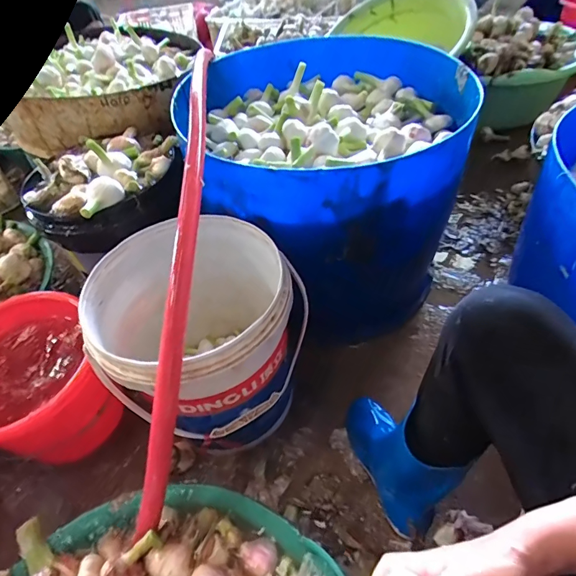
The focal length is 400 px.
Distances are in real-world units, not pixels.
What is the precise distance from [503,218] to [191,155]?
97.8 centimetres

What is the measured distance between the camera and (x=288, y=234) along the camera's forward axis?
2.215 feet

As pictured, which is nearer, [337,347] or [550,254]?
[550,254]

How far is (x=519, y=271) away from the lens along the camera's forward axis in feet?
2.028

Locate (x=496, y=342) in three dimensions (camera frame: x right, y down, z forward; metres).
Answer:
(0.203, 0.053, 0.389)

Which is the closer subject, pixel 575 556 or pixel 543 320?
pixel 575 556

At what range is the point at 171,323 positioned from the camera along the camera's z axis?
0.481m

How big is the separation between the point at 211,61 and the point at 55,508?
959mm

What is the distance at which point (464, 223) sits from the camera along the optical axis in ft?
3.777

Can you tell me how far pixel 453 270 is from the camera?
3.393 ft

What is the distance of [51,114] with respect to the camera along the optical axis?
86.7 centimetres

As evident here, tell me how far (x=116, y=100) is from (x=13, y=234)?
420 millimetres

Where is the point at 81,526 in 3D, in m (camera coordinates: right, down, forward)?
(-0.280, 0.323, 0.541)

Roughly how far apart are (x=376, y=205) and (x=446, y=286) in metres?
0.500

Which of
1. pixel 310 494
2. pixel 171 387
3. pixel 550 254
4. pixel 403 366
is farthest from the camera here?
pixel 403 366

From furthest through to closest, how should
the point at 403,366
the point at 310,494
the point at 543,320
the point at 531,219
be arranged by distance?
the point at 403,366 → the point at 310,494 → the point at 531,219 → the point at 543,320

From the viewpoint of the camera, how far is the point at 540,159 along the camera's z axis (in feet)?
3.437

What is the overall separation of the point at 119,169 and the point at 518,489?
790 mm

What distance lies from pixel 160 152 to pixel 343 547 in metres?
0.778

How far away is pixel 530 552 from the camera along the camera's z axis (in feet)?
1.006

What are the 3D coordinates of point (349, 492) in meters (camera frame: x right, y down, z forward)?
(0.107, 0.358, 0.701)

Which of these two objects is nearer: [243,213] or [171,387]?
[171,387]

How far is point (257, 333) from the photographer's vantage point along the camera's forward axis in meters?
0.522
